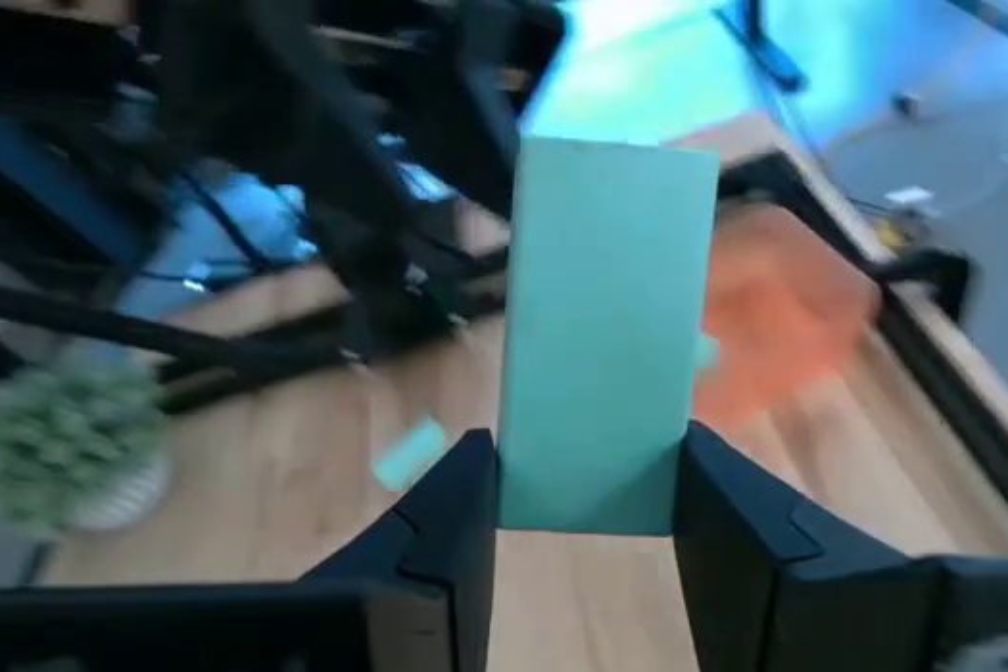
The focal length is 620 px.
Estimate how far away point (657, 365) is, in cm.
8.7
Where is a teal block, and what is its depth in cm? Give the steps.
Pixel: (613, 200)
Opposite edges: (593, 530), (618, 145)
Apparent span = √((618 − 593)² + (530 − 145)²) = 386 px
True span ≈ 5.5 cm
Depth = focal length × true span / apparent span = 620 × 5.5 / 386 = 8.8 cm
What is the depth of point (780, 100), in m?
2.108
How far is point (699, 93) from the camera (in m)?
2.273
